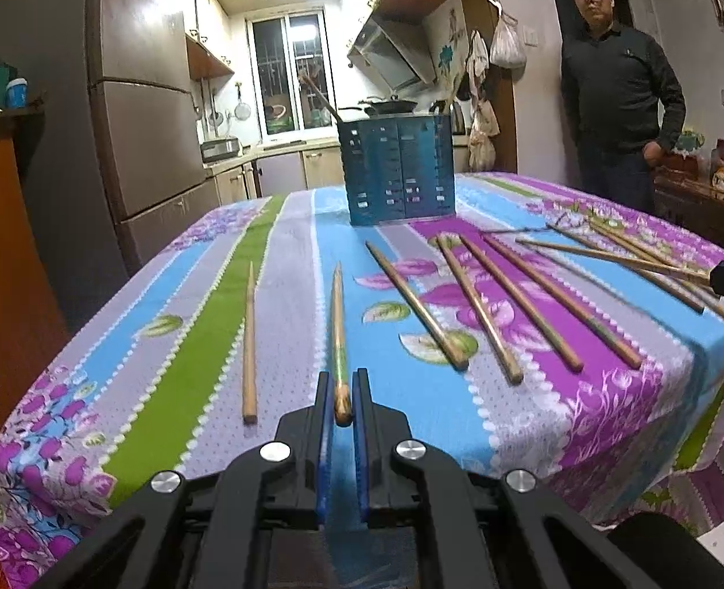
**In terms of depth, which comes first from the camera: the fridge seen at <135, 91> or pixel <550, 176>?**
The fridge seen at <135, 91>.

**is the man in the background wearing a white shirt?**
No, his top is dark.

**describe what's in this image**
A gripper faces a table with a striped floral cloth, where several chopstick-like sticks are spread out in front of a blue holder, with a kitchen and a standing person behind.

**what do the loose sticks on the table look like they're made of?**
wood or bamboo

